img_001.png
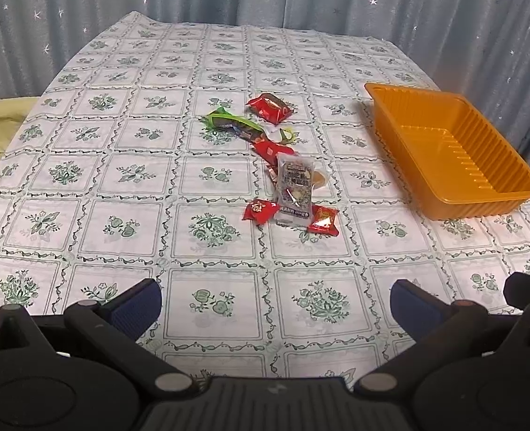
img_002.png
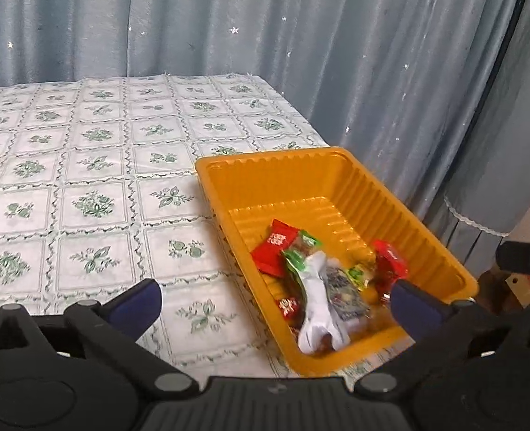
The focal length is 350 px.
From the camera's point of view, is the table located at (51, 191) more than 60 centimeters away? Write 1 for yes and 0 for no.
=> 0
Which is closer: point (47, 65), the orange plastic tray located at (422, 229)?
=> orange plastic tray located at (422, 229)
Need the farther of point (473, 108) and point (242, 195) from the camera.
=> point (473, 108)
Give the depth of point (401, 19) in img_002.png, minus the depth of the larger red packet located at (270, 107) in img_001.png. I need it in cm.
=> 41.5
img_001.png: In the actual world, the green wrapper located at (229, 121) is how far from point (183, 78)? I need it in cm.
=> 18.2
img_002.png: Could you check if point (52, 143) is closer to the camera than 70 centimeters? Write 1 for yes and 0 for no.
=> 1
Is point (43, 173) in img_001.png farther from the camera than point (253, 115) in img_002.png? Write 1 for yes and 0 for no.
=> 0
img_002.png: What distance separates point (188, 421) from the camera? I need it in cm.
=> 5.2
